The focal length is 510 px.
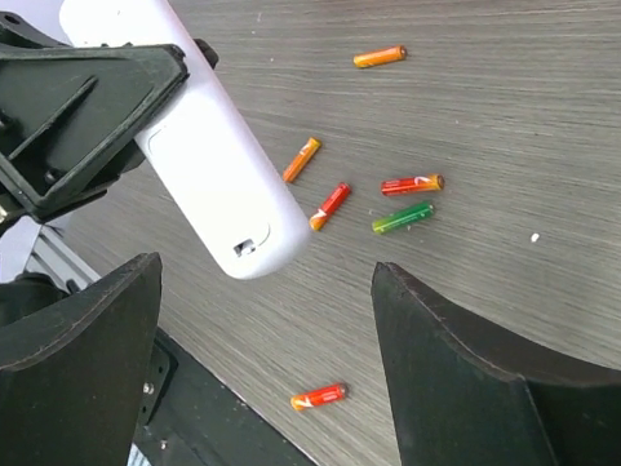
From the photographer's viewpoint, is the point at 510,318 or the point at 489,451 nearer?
the point at 489,451

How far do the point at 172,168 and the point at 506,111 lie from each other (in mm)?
223

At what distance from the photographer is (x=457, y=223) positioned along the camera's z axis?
0.327 meters

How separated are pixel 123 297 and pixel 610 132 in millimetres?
277

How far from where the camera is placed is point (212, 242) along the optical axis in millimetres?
212

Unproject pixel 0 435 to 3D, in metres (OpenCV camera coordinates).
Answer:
(-0.040, 0.026, 0.064)

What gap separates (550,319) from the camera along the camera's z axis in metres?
0.281

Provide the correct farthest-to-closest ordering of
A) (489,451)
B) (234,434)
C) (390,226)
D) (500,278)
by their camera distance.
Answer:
(234,434), (390,226), (500,278), (489,451)

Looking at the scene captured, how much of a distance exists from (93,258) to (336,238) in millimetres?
369

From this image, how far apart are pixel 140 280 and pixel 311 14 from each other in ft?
1.321

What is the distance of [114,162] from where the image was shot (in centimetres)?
23.2

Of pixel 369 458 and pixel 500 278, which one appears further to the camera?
pixel 369 458

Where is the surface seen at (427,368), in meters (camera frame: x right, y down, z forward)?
(0.023, 0.026, 0.102)

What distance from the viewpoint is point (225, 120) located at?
0.651ft

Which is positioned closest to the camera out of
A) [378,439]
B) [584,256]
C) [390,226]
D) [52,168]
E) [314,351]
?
[52,168]

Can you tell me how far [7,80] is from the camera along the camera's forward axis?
194mm

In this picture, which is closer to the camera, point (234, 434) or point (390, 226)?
point (390, 226)

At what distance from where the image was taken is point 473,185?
327mm

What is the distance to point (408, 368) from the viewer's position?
116 mm

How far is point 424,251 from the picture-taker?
0.337 meters

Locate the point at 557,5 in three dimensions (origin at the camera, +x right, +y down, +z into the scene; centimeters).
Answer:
(15.4, -14.3, 32.0)

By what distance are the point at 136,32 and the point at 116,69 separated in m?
0.017

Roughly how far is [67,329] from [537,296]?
0.856ft
